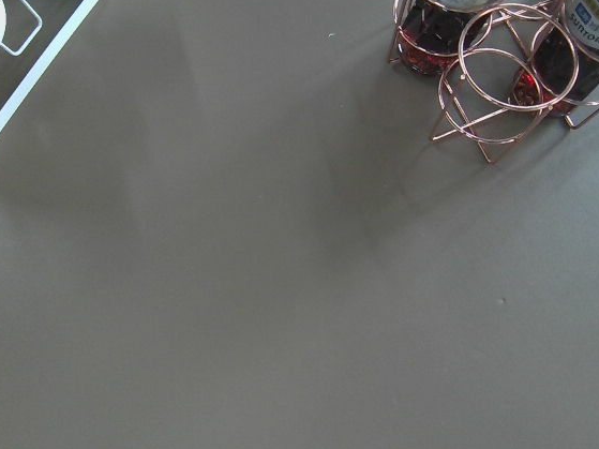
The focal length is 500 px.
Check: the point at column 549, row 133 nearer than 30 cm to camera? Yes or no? No.
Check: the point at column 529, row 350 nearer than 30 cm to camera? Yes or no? No.
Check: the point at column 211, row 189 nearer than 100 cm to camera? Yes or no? Yes.
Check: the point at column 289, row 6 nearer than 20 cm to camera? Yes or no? No.
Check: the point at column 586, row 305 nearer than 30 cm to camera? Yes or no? No.
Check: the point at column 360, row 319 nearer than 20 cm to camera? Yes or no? No.
